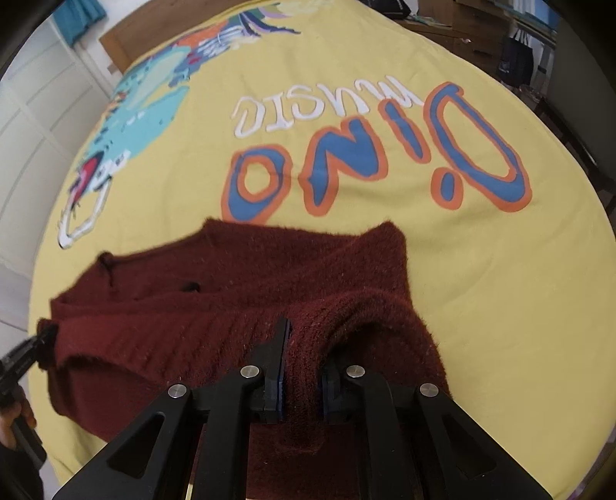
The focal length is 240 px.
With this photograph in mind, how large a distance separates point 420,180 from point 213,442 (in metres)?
0.23

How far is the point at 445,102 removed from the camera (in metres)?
0.24

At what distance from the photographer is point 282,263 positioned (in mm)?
182

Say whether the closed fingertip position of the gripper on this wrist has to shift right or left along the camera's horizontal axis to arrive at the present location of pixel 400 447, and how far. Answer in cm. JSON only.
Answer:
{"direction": "right", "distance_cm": 2.4}

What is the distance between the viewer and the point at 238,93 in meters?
0.34

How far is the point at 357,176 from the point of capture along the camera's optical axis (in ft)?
0.68

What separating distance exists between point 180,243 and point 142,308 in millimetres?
76

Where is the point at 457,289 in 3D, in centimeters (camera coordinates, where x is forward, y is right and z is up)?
(15.8, 12.1, -2.1)

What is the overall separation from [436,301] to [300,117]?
26.0cm

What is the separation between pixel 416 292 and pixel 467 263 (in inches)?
2.13

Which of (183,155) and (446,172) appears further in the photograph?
(183,155)

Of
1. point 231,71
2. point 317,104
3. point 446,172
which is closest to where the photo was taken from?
point 446,172

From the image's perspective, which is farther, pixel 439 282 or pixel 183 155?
pixel 183 155

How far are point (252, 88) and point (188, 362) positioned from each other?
0.42m

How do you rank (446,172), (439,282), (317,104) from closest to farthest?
(439,282) → (446,172) → (317,104)

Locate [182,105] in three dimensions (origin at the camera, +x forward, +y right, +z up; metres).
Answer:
(0.383, -0.263, 0.342)

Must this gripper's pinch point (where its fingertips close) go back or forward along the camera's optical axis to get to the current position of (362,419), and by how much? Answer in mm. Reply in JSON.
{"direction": "back", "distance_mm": 72}

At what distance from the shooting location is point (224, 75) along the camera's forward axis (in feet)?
1.31

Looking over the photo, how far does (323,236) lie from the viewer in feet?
0.61

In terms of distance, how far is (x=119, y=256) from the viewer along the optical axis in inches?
9.17

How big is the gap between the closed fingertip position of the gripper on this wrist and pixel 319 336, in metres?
0.04

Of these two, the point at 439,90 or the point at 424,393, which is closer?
the point at 424,393

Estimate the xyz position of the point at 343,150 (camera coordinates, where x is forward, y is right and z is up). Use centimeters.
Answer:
(22.5, 4.1, 11.7)

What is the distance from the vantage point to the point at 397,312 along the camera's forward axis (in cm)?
11.8

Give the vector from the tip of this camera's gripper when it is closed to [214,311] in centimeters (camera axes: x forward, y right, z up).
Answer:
(3.4, -6.6, 0.1)

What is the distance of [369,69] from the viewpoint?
305 millimetres

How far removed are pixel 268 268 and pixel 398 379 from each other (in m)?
0.12
